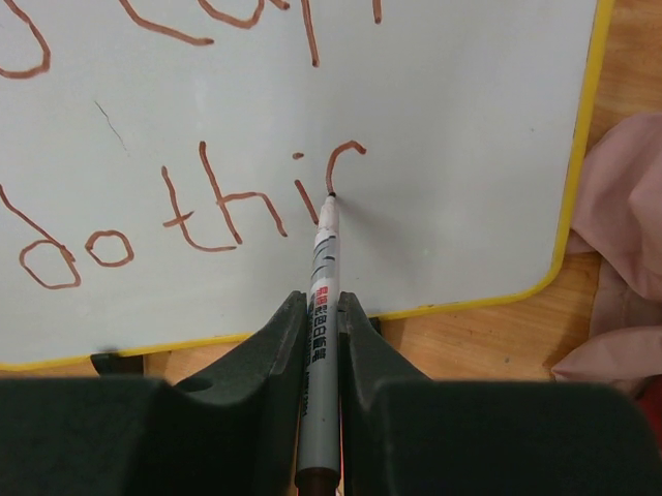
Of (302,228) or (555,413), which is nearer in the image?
(555,413)

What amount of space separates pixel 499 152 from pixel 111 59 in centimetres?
15.2

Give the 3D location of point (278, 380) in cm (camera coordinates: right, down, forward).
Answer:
(-0.9, 2.4, 7.9)

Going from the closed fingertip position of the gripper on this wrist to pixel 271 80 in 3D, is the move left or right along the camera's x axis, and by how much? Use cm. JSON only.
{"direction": "left", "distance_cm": 2.0}

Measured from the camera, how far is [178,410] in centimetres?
4.0

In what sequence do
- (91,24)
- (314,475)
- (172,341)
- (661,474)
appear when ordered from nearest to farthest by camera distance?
(661,474)
(314,475)
(91,24)
(172,341)

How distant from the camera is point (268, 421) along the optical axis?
67mm

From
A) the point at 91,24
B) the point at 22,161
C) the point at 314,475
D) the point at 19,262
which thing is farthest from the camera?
the point at 19,262

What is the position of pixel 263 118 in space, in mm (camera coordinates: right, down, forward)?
(-26, -51, 173)

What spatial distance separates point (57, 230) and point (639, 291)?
29.3 cm

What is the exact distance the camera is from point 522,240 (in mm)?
205

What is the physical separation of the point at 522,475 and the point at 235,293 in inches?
8.52

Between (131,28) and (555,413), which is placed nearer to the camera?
(555,413)

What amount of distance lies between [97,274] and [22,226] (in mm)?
39

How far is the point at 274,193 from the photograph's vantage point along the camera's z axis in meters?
0.196

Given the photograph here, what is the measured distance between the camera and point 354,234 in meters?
0.208

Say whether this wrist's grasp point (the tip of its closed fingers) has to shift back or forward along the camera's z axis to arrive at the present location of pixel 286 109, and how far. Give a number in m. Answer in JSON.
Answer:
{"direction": "forward", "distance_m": 0.022}

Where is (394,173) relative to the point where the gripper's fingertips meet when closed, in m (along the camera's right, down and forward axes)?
(0.029, -0.050, 0.037)

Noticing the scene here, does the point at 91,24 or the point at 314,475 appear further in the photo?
the point at 91,24

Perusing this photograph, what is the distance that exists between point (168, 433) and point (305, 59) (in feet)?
0.480

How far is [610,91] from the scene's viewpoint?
28.1 centimetres

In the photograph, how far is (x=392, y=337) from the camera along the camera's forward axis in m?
0.274

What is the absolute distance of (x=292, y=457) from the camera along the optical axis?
9.5cm

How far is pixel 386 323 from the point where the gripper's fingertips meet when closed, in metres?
0.134

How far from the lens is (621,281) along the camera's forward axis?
25.1 cm

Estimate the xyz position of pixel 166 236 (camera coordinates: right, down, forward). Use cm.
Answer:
(-7.8, -0.6, 21.3)

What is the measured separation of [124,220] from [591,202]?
0.766 feet
